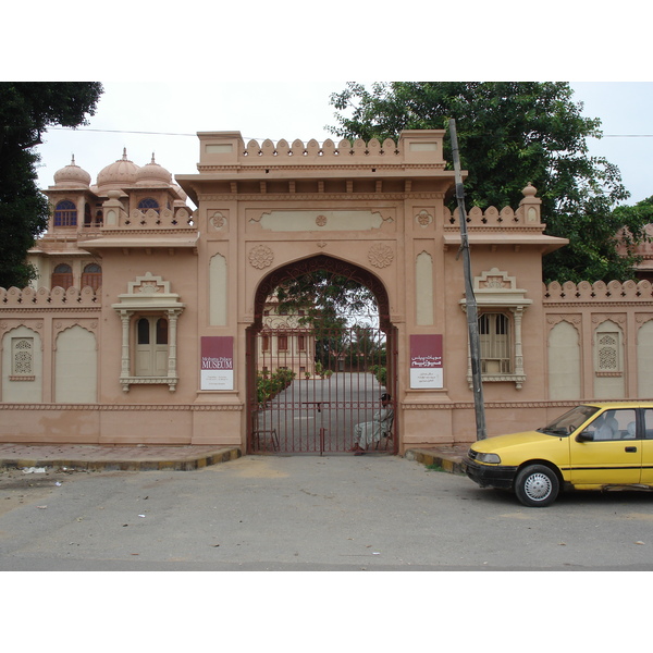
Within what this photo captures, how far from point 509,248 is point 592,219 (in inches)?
218

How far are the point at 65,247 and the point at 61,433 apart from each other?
28765mm

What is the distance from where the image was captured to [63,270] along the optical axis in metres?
38.1

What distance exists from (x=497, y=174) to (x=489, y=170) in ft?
0.92

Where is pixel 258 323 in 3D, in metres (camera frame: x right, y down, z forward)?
(-1.43, -0.06, 12.84)

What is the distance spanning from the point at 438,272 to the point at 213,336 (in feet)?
14.8

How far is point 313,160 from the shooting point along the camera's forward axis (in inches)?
465

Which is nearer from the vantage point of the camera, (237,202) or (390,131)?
(237,202)

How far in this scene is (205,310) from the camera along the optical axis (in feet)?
39.0

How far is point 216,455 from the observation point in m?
10.9

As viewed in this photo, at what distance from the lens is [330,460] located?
38.4 feet

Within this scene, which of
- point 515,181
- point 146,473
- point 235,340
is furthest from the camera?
point 515,181

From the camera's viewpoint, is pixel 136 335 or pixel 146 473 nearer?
pixel 146 473

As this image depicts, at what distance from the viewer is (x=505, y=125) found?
1591cm

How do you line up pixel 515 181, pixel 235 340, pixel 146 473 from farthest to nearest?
pixel 515 181 > pixel 235 340 > pixel 146 473

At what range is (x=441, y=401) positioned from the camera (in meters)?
11.6

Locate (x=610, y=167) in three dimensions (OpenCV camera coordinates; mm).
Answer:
(7634, -4293, 16484)

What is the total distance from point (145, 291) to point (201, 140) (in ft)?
10.2

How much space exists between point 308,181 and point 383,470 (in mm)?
5593

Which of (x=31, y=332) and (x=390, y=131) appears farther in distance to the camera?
(x=390, y=131)

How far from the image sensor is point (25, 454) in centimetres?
1102

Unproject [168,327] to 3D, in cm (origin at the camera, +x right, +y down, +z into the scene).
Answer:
(-316, 1, 1222)

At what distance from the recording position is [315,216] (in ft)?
39.8
